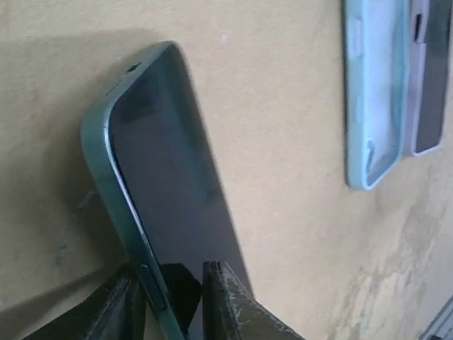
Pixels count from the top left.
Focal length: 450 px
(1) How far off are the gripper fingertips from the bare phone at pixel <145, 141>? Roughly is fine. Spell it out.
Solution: two inches
